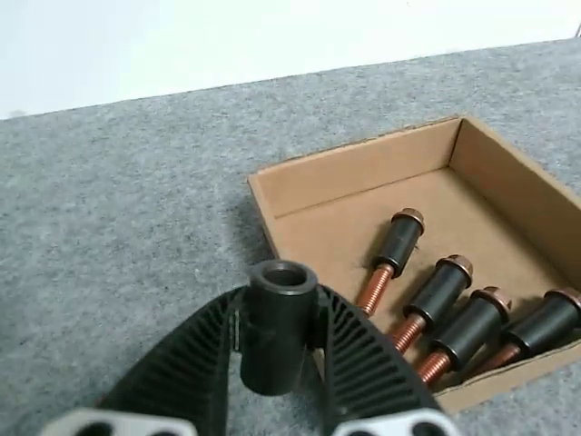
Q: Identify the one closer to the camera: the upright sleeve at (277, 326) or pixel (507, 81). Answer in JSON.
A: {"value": "upright sleeve at (277, 326)"}
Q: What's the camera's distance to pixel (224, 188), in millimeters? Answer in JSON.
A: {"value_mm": 301}
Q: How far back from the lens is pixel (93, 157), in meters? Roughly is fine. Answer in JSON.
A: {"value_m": 0.34}
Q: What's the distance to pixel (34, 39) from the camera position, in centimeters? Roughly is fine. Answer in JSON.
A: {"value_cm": 37}
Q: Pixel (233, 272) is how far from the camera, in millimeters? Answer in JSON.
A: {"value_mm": 243}
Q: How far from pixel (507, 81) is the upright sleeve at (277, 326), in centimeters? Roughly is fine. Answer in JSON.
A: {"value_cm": 37}
